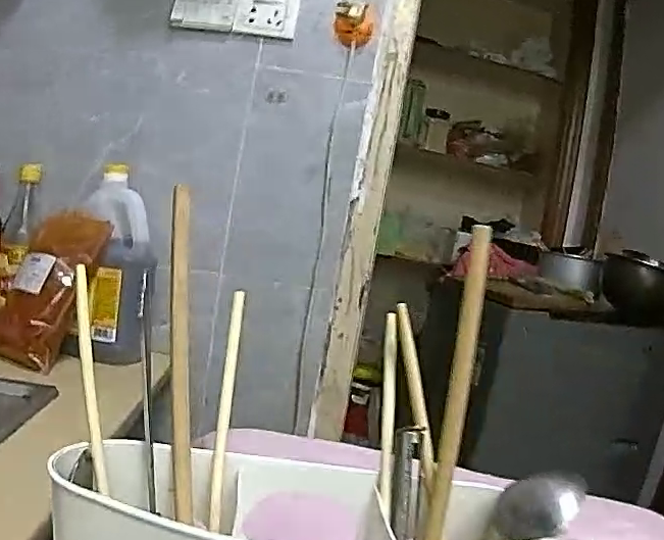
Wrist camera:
Range to the spot at pixel (336, 474)? 24.2 centimetres
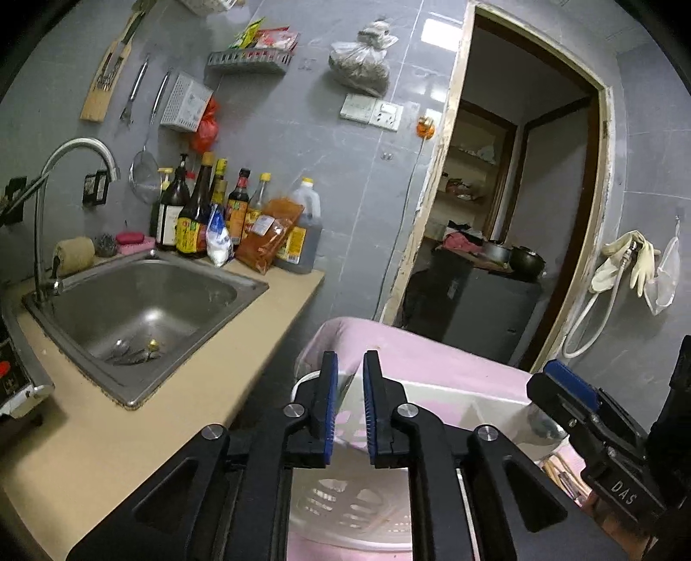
Range to the spot at pixel (498, 180)? 170.3 centimetres
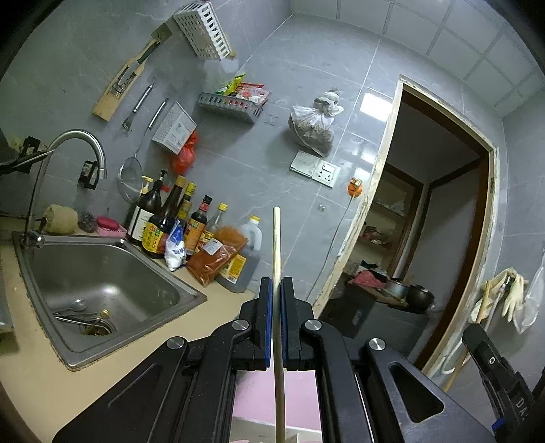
Range to the spot at pixel (98, 194)? 47.3 centimetres
